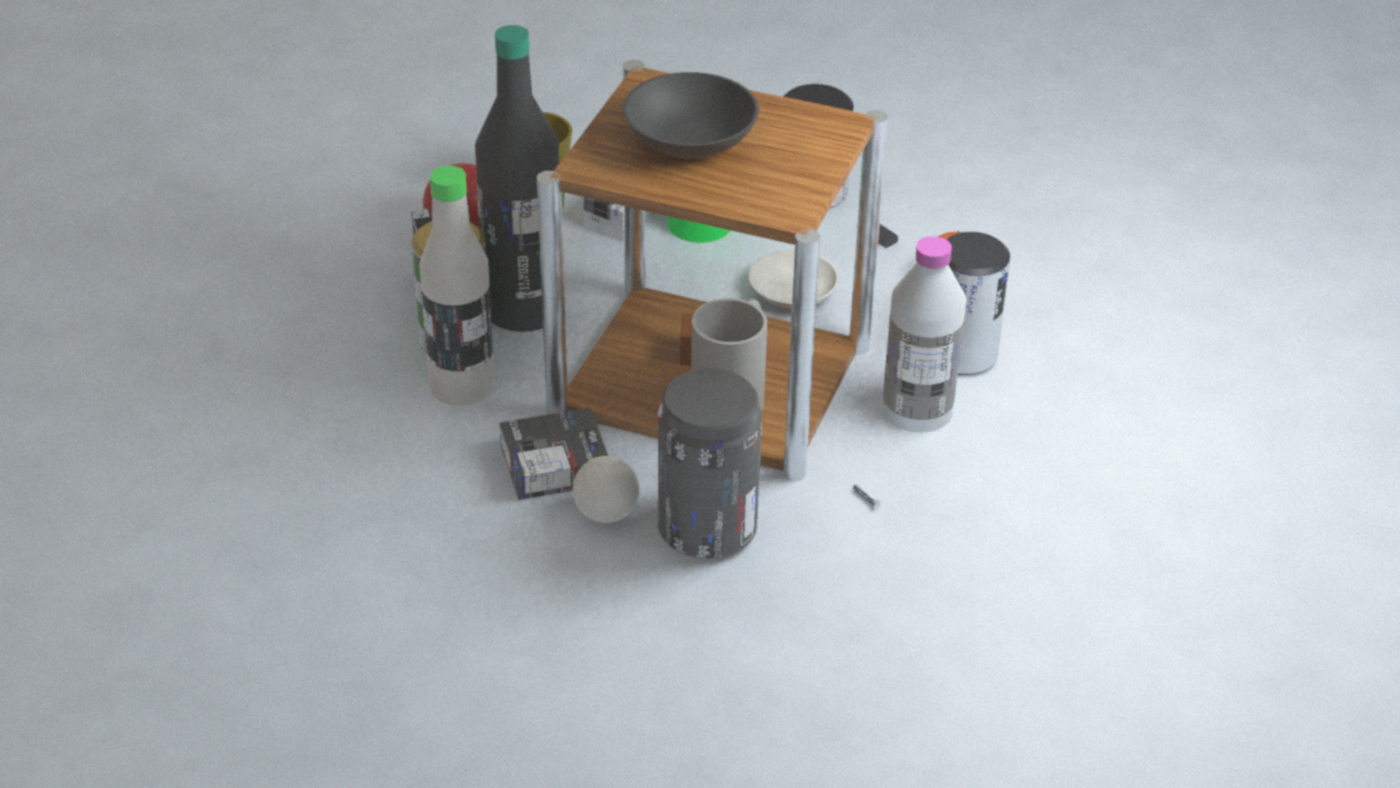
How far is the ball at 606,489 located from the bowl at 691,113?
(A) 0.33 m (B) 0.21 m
(A) 0.33 m
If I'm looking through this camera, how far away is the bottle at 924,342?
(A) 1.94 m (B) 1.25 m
(A) 1.94 m
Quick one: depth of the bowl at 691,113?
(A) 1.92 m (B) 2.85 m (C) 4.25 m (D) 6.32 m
(A) 1.92 m
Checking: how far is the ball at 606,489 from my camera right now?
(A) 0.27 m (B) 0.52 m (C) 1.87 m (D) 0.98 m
(C) 1.87 m
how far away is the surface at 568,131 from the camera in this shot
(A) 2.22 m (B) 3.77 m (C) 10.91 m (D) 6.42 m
(A) 2.22 m
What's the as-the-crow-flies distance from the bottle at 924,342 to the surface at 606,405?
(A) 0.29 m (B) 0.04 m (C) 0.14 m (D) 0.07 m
(A) 0.29 m
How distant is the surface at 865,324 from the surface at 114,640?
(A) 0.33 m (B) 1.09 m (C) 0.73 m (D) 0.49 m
(C) 0.73 m
